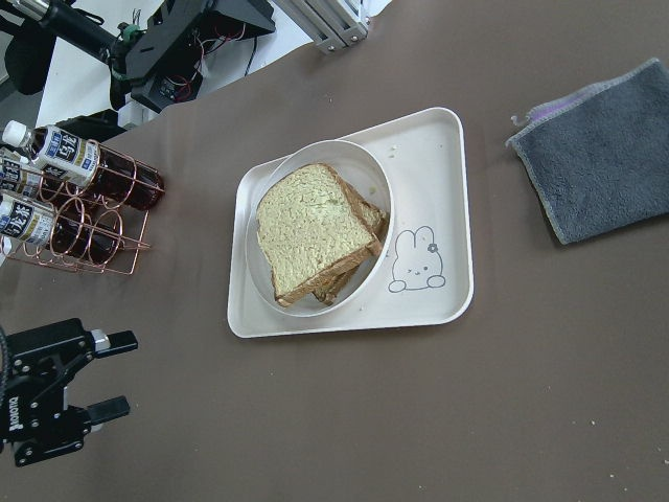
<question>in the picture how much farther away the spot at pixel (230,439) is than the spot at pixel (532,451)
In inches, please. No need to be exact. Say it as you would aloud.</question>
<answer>seven inches</answer>
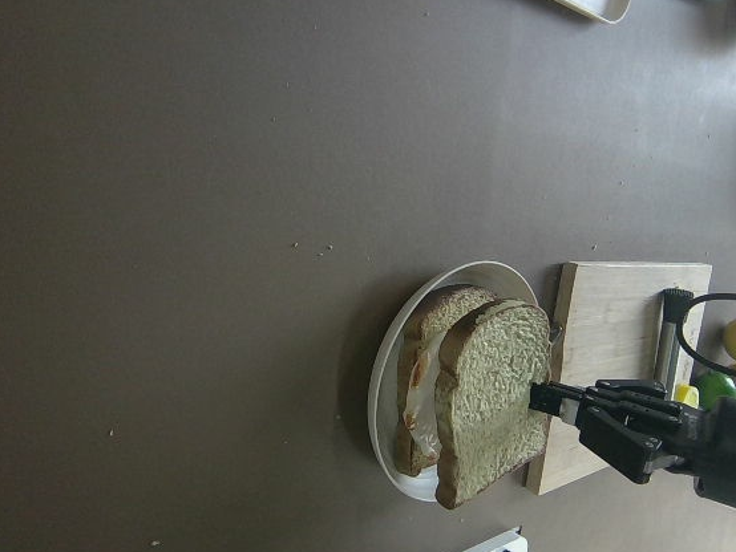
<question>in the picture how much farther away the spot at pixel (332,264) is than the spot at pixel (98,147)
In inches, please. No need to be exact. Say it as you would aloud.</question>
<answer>four inches</answer>
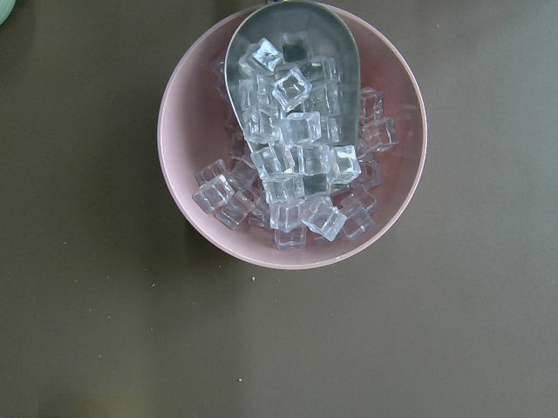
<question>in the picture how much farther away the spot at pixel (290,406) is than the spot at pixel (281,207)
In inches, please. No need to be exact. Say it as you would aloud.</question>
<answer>three inches</answer>
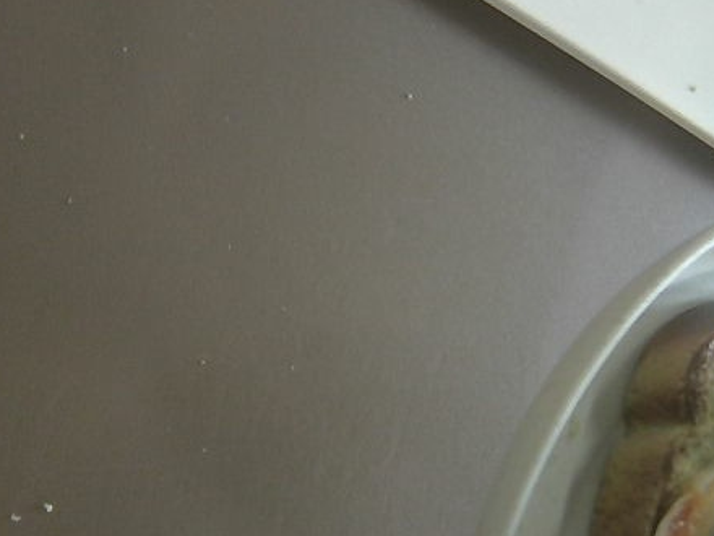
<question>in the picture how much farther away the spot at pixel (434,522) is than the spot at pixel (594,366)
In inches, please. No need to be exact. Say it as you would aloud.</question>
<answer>four inches</answer>
